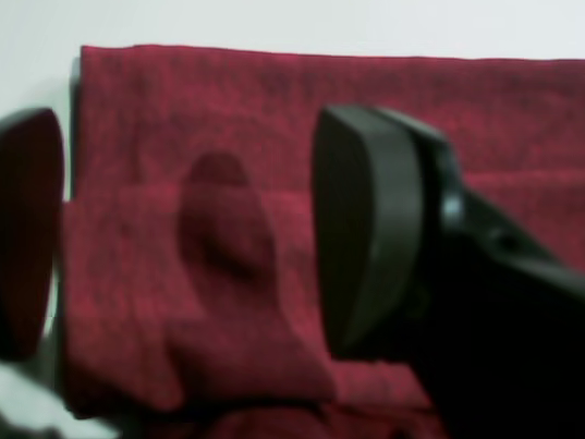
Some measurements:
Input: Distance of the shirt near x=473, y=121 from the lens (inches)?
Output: Roughly 7.3 in
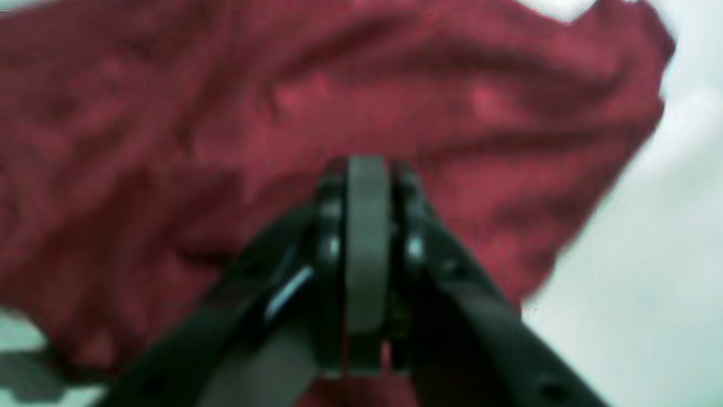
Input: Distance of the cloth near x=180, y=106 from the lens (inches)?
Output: Roughly 8.3 in
